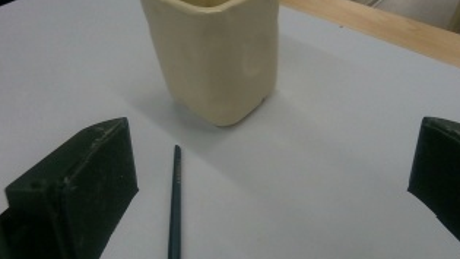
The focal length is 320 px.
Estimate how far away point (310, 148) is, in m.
0.258
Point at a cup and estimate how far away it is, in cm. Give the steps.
Pixel: (234, 73)
Opposite edges: (154, 45), (276, 45)
Size in the image = 276 − 154 = 122 px
Real size ≈ 9.5 cm
Distance = focal length × real size / size in the image = 320 × 9.5 / 122 = 24.9 cm
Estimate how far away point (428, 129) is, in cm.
8.5
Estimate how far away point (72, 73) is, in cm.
33.4
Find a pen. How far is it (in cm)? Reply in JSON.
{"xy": [174, 214], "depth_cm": 22.1}
